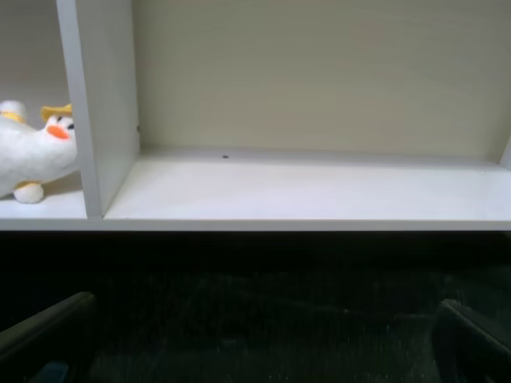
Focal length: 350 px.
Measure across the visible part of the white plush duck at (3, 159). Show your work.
Actual size ≈ 8.9 cm
Endpoints: (0, 197), (8, 101)
Size in pixels = √((8 - 0)² + (197 - 101)²) = 96 px
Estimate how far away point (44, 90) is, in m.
0.392
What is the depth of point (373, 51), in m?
0.441
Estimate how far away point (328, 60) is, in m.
0.441
